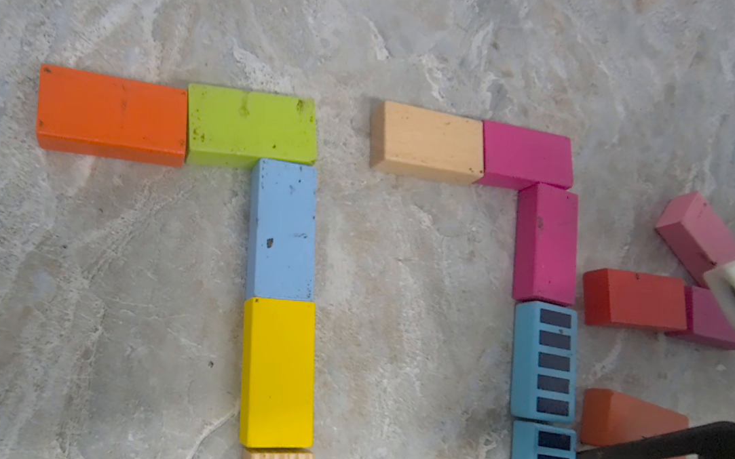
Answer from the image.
Operator: Given the point at [445, 171] and the green block at [252, 125], return the one closer to the camera.
A) the point at [445, 171]
B) the green block at [252, 125]
Robot: B) the green block at [252, 125]
Operator: How far from the yellow block at [278, 371] is the point at [26, 123]?
A) 4.8 cm
B) 10.2 cm
C) 7.0 cm
D) 14.9 cm
Robot: D) 14.9 cm
Operator: What's the distance to the point at [119, 328] from the camera position?
A) 32.7 cm
B) 9.2 cm
C) 17.3 cm
Robot: C) 17.3 cm
Operator: Not the pixel distance, the real one: how far is the green block at [252, 125] from the point at [445, 171]?
A) 10.6 cm
B) 5.0 cm
Robot: A) 10.6 cm
Operator: The point at [421, 229] or the point at [26, 123]: which one is nearer the camera?
A) the point at [26, 123]
B) the point at [421, 229]
Robot: A) the point at [26, 123]
Operator: Give me the range from the camera to the yellow block at [278, 371].
A) 11.3 cm
B) 31.4 cm
C) 18.9 cm
D) 52.3 cm
Robot: C) 18.9 cm
Operator: If I'm looking through this camera, how far away is the point at [416, 293]?
A) 205.9 cm
B) 102.0 cm
C) 25.1 cm
D) 50.6 cm
Robot: C) 25.1 cm
